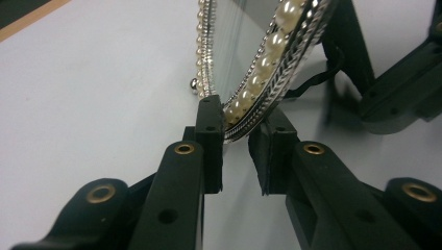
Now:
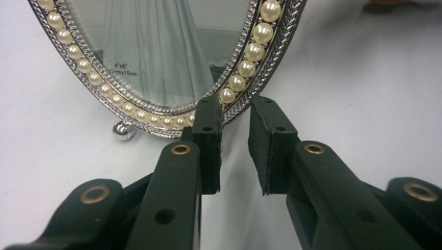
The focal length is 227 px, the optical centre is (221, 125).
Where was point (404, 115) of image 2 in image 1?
out of view
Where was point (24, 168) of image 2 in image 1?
[124, 139]
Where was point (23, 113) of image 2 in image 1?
[116, 95]
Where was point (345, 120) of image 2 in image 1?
hidden
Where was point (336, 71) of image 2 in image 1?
hidden
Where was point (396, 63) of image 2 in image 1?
out of view
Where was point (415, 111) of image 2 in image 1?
out of view
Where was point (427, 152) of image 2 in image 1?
out of view
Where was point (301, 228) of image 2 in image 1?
on the gripper
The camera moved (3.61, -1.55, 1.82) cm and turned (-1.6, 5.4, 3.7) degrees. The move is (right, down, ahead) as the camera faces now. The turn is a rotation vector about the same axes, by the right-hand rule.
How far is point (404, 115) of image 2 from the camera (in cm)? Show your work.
Same point in image 1: out of view, so can't triangulate
Depth by eye: about 13.4 cm
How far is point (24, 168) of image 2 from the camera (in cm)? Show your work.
Same point in image 1: (124, 139)
Lens distortion: small
With the camera's turn undone = (124, 139) rotated by (1.6, -5.4, -3.7) degrees = (99, 140)
Shift in x = 99 - 24 = 75 px
Pixels from centre = 99 - 221 = -122 px
Depth = (focal length * move right - pixels from centre * move ahead) / shift = (227 * 3.61 - (-122) * 1.82) / 75 = (819.47 - (-222.04)) / 75 = 1041.51 / 75 = 13.9 cm
